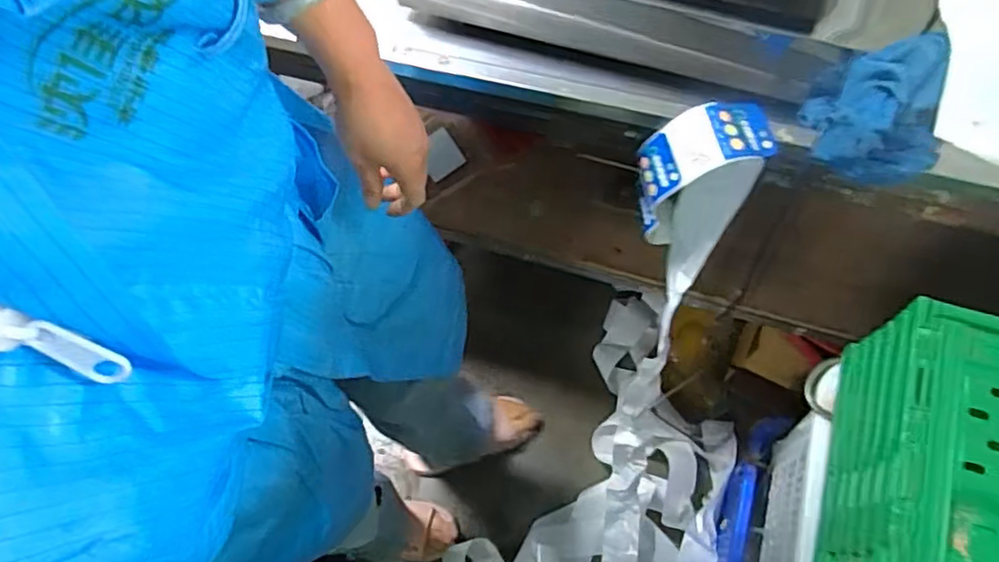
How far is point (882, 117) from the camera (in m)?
0.53
